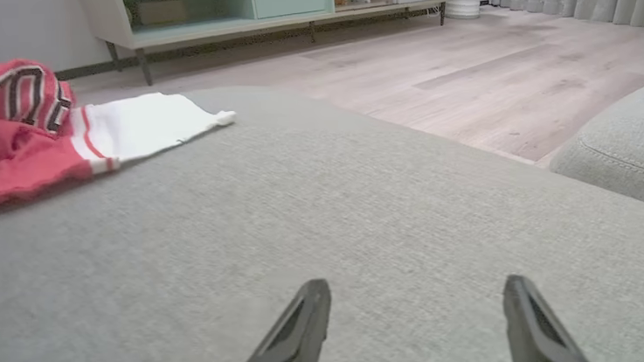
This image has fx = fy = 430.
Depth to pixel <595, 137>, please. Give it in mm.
roughly 452 millimeters
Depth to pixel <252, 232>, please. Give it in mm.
roughly 248 millimeters
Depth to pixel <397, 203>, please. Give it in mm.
roughly 262 millimeters
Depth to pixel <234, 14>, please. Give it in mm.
roughly 2278 millimeters
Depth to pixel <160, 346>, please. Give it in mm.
roughly 181 millimeters
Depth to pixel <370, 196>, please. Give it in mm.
roughly 274 millimeters
